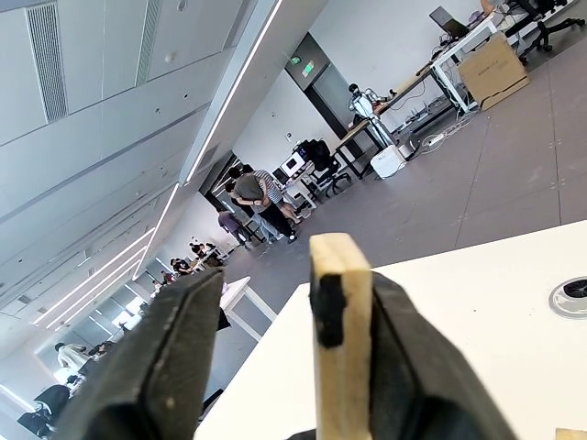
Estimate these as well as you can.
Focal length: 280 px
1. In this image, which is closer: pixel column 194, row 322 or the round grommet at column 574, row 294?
pixel column 194, row 322
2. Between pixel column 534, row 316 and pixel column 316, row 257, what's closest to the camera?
pixel column 316, row 257
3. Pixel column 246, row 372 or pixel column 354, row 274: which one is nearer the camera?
pixel column 354, row 274
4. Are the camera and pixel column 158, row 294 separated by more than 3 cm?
yes
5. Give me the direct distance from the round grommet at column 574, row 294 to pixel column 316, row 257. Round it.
approximately 38 cm
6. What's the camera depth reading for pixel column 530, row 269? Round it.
approximately 36 cm
